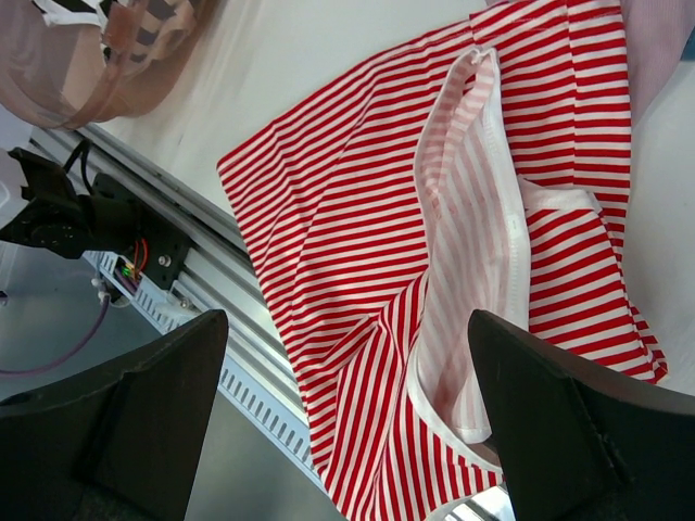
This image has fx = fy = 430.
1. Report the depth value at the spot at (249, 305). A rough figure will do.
about 43 centimetres
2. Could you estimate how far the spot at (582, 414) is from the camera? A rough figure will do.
about 8 centimetres
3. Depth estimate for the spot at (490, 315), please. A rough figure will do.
about 13 centimetres
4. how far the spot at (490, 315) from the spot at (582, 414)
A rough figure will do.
about 6 centimetres
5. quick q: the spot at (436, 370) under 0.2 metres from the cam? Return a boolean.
false
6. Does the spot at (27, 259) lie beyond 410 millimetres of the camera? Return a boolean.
true
